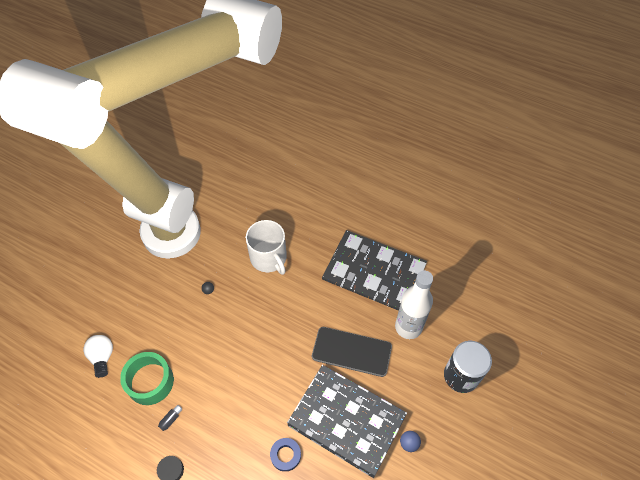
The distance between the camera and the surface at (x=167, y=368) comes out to four feet.
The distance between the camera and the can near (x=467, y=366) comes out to four feet.
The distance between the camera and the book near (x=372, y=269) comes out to four feet.
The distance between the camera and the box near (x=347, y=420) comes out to four feet.
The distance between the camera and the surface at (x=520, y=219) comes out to five feet.
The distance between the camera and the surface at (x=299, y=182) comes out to five feet.
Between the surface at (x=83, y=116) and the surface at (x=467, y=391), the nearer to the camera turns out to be the surface at (x=83, y=116).
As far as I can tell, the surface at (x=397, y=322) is four feet from the camera.
